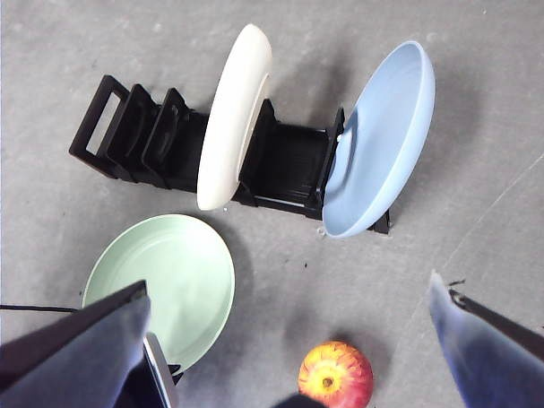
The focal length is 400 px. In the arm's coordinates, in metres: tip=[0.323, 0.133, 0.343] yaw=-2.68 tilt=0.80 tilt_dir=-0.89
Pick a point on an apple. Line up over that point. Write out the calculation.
Apple: at (336, 379)
Where the gripper would land: (352, 354)
Error right in the image ≈ -0.016 m
Error up in the image ≈ -0.022 m
Image right, in the arm's axes = (cos(yaw), sin(yaw)) = (cos(-2.68), sin(-2.68)) = (-0.895, -0.445)
Image up, in the arm's axes = (-sin(yaw), cos(yaw)) = (0.445, -0.895)
Move = error right × image right + error up × image up = -0.016 × (-0.895, -0.445) + (-0.022) × (0.445, -0.895) = (0.005, 0.027) m
Target = tip + move = (0.323, 0.133) + (0.005, 0.027) = (0.328, 0.160) m
Distance to move = √(0.005² + 0.027²) = 0.027 m
Lined up before moving (within 0.02 m)? 0.027 ≥ 0.02, so no
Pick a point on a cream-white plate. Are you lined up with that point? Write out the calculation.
Cream-white plate: at (235, 111)
Where the gripper would land: (352, 354)
Error right in the image ≈ -0.080 m
Error up in the image ≈ 0.185 m
Image right, in the arm's axes = (cos(yaw), sin(yaw)) = (cos(-2.68), sin(-2.68)) = (-0.895, -0.445)
Image up, in the arm's axes = (-sin(yaw), cos(yaw)) = (0.445, -0.895)
Move = error right × image right + error up × image up = -0.080 × (-0.895, -0.445) + 0.185 × (0.445, -0.895) = (0.154, -0.130) m
Target = tip + move = (0.323, 0.133) + (0.154, -0.130) = (0.477, 0.003) m
Distance to move = √(0.154² + (-0.130)²) = 0.202 m
Lined up (within 0.02 m)? 0.202 ≥ 0.02, so no
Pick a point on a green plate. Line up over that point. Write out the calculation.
Green plate: at (162, 279)
Where the gripper would land: (352, 354)
Error right in the image ≈ -0.238 m
Error up in the image ≈ 0.095 m
Image right, in the arm's axes = (cos(yaw), sin(yaw)) = (cos(-2.68), sin(-2.68)) = (-0.895, -0.445)
Image up, in the arm's axes = (-sin(yaw), cos(yaw)) = (0.445, -0.895)
Move = error right × image right + error up × image up = -0.238 × (-0.895, -0.445) + 0.095 × (0.445, -0.895) = (0.255, 0.021) m
Target = tip + move = (0.323, 0.133) + (0.255, 0.021) = (0.578, 0.154) m
Distance to move = √(0.255² + 0.021²) = 0.256 m
Lined up before moving (within 0.02 m)? 0.256 ≥ 0.02, so no
